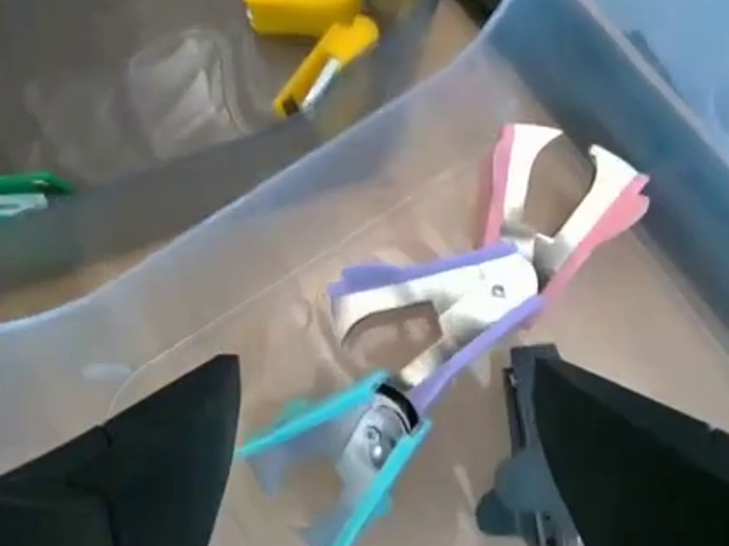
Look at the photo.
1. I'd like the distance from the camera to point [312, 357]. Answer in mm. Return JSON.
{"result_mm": 176}
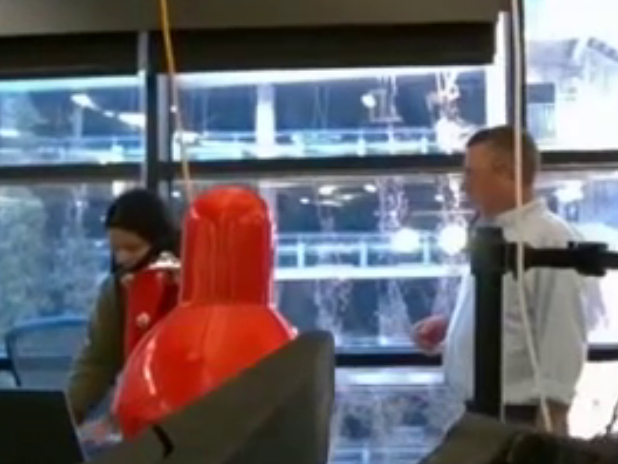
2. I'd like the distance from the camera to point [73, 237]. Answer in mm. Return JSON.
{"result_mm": 3583}
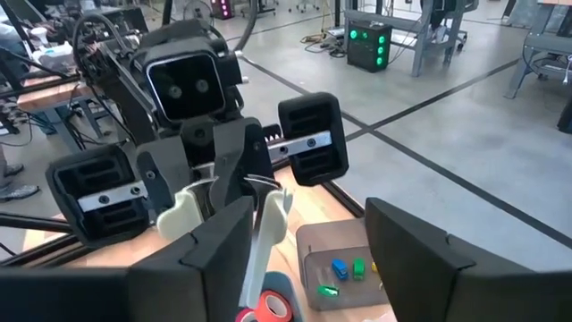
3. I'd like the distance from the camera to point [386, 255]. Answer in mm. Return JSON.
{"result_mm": 89}
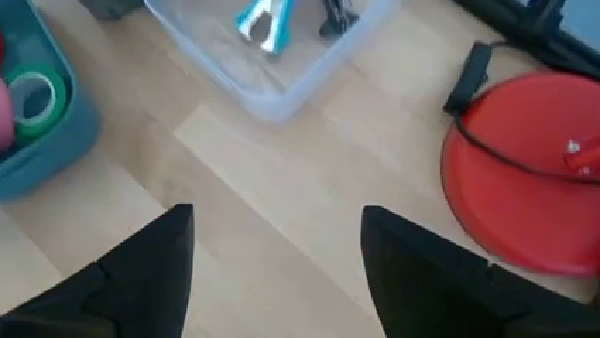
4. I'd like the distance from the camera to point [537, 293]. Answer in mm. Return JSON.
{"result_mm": 71}
